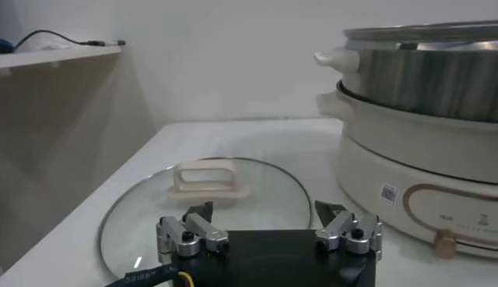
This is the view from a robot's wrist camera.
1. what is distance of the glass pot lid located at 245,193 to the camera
It's about 33.9 cm away.
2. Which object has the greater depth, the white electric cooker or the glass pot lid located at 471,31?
The white electric cooker, it's more distant.
